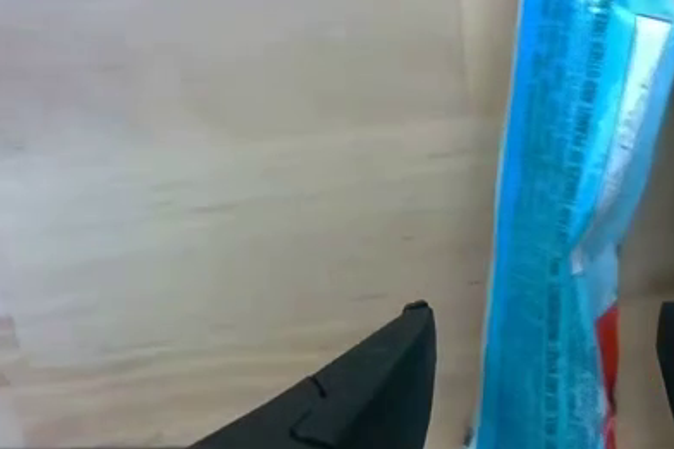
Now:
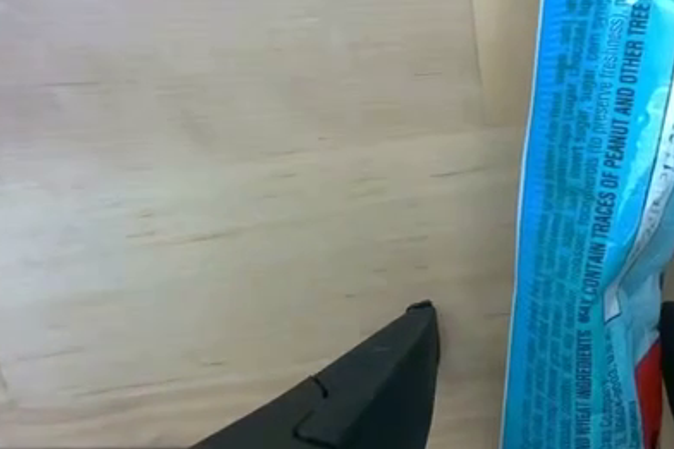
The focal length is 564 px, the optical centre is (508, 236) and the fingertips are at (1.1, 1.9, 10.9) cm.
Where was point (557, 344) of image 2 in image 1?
[531, 297]
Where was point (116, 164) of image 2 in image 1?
[128, 140]
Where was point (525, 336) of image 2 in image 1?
[503, 291]
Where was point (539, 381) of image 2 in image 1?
[514, 330]
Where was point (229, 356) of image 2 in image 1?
[231, 319]
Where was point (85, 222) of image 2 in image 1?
[97, 193]
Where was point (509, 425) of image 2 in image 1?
[488, 370]
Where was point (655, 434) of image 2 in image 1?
[613, 377]
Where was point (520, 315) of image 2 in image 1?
[499, 274]
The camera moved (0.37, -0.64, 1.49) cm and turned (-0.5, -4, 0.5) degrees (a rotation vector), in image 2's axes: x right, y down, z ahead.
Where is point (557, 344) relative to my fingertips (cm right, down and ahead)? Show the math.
Same point in image 1: (531, 297)
Lens distortion: small
Corrected for the turn = (531, 297) rotated by (0.5, 4, -0.5) degrees = (571, 292)
Shift in y = 292 − 344 = -52 px
Pixels from centre = 292 − 236 = 56 px
Depth = (focal length × move down − pixels from centre × move ahead) ÷ shift = (564 × (-0.64) − 56 × 1.49) ÷ (-52) = (-360.96 − 83.44) ÷ (-52) = -444.4 ÷ (-52) = 8.5 cm
Right of the camera = (x − centre x) × depth ÷ focal length = (557 − 508) × 8.5 ÷ 564 = 0.7 cm
Down from the camera = (y − centre y) × depth ÷ focal length = (344 − 236) × 8.5 ÷ 564 = 1.6 cm
From the fingertips = (right, down, depth) − fingertips = (0.7, 1.6, 8.5) − (1.1, 1.9, 10.9) = (-0.4, -0.3, -2.4) cm
Would the fingertips close on that exact spot? maybe
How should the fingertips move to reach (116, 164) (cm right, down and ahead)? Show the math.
Same point in image 1: (128, 140)
Lens distortion: small
Corrected for the turn = (128, 140) rotated by (0.5, 4, -0.5) degrees = (181, 142)
Shift in x = 181 − 116 = 65 px
Pixels from centre = 181 − 508 = -327 px
Depth = (focal length × move right − pixels from centre × move ahead) ÷ shift = (564 × 0.37 − (-327) × 1.49) ÷ 65 = (208.68 − (-487.23)) ÷ 65 = 695.91 ÷ 65 = 10.7 cm
Right of the camera = (x − centre x) × depth ÷ focal length = (116 − 508) × 10.7 ÷ 564 = -7.4 cm
Down from the camera = (y − centre y) × depth ÷ focal length = (164 − 236) × 10.7 ÷ 564 = -1.4 cm
From the fingertips = (right, down, depth) − fingertips = (-7.4, -1.4, 10.7) − (1.1, 1.9, 10.9) = (-8.5, -3.3, -0.2) cm
Would the fingertips close on that exact spot? no
